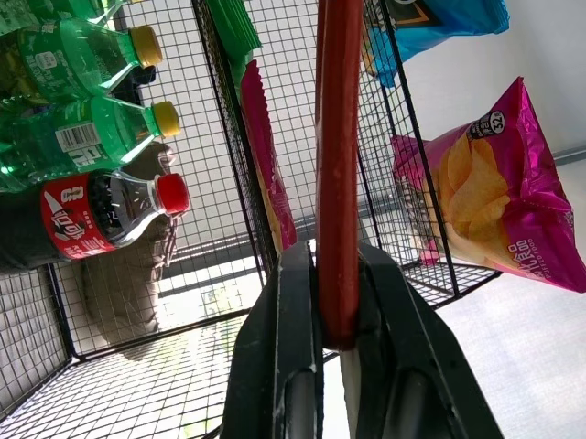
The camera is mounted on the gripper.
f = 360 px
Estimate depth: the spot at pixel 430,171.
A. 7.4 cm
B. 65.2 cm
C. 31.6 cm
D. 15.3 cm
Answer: C
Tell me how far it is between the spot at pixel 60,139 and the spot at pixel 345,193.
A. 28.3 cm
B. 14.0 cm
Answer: A
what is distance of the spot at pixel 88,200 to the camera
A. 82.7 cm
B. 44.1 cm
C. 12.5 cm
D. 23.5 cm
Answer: D
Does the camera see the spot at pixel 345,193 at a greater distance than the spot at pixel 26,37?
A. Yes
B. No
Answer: B
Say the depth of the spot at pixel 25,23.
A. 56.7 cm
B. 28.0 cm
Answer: B
